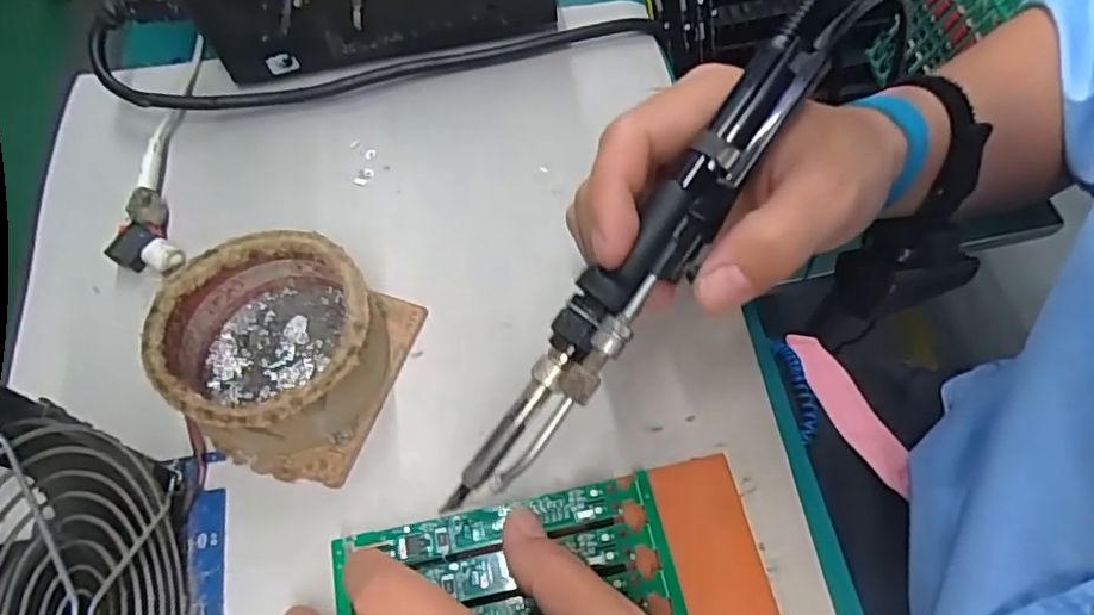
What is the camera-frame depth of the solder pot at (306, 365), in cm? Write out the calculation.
Edge pixels: (157, 290), (385, 403)
Physical size across the view ≈ 10.3 cm
Size in the image = sqrt((385 - 157)^2 + (403 - 290)^2) = 254 px
Focal length ≈ 680 px
Depth = focal length * physical size / size in the image = 680 * 10.3 / 254 = 27.6 cm
